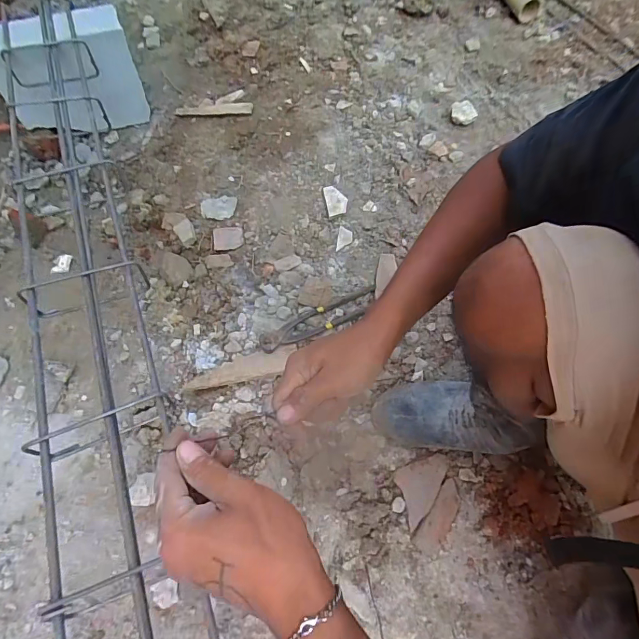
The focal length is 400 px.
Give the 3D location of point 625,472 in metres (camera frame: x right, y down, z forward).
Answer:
(0.255, 0.127, 0.335)

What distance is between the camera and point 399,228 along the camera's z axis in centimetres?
79.0

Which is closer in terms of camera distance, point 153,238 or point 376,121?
point 153,238

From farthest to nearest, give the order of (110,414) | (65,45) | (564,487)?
(65,45), (564,487), (110,414)

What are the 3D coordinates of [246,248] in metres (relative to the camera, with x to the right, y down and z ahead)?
(-0.144, -0.139, 0.790)

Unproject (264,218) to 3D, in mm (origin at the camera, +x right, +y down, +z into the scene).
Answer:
(-111, -204, 812)

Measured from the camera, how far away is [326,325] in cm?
68.0

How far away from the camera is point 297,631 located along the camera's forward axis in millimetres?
201

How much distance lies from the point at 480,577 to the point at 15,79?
3.811 feet

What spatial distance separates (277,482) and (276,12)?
4.100 ft

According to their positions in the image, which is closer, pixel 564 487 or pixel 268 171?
pixel 564 487

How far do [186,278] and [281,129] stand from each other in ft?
1.377

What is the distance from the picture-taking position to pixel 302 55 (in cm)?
105.0

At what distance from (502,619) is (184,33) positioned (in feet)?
4.906

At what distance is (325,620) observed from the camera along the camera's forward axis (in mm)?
201

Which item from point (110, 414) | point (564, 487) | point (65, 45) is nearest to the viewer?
point (110, 414)

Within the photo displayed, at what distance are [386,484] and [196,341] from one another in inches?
15.26

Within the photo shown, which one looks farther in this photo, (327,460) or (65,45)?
(65,45)

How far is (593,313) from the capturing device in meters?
0.218

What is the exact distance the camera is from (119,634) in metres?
0.494

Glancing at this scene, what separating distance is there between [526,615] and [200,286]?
70.1 centimetres

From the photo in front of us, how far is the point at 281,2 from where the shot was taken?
46.20 inches

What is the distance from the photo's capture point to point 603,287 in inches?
8.58
